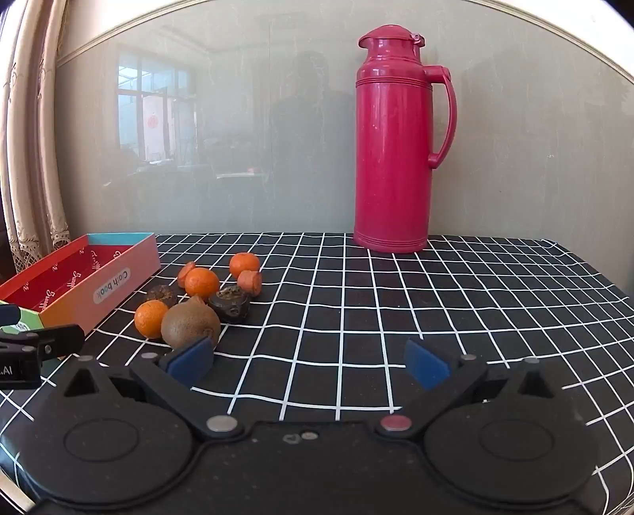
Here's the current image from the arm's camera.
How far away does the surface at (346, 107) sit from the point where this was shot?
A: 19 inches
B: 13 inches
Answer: A
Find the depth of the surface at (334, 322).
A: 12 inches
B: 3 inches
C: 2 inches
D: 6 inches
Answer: A
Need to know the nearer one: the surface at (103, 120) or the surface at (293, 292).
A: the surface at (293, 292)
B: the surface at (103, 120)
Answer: A
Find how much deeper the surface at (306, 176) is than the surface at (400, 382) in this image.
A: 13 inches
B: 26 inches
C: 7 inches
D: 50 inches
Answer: A
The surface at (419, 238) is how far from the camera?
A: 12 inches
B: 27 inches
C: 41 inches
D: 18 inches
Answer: D
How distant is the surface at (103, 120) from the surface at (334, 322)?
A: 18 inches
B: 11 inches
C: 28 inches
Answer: C
